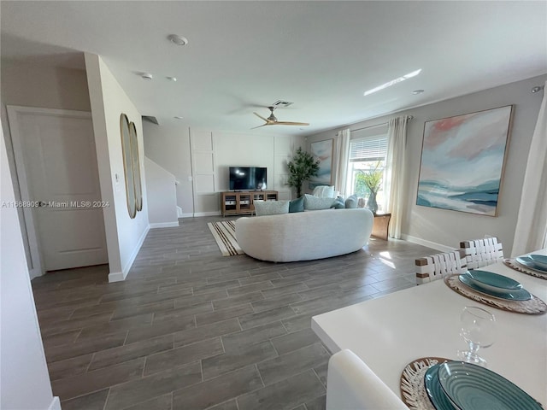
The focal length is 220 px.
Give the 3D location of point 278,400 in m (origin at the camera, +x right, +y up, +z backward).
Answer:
(0.03, -1.20, -1.34)

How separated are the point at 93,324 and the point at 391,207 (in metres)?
4.89

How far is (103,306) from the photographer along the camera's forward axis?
223cm

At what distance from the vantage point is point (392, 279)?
281cm

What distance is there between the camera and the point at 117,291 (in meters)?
2.48

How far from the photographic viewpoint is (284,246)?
317 centimetres

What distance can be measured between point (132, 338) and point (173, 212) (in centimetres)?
386

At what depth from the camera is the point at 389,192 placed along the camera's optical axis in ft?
15.0

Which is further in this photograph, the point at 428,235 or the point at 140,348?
the point at 428,235

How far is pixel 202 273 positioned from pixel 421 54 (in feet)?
11.6

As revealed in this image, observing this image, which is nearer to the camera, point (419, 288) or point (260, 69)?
point (419, 288)

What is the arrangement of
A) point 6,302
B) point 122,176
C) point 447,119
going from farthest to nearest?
point 447,119
point 122,176
point 6,302

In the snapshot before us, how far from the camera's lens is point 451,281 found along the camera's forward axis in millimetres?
1216

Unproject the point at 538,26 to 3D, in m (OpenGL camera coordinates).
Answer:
(2.17, 1.46, -1.79)

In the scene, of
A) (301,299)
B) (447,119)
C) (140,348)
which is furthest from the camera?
(447,119)

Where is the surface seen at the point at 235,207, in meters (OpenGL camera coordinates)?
(-1.17, -0.07, -6.71)

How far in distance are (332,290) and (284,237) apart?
0.94 meters

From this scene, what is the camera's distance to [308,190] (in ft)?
25.1

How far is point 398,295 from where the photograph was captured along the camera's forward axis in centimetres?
108

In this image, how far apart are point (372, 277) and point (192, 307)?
87.6 inches

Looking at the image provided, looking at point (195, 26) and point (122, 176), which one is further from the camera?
point (122, 176)

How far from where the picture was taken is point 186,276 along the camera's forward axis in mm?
2859

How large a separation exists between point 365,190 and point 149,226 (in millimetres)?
5224
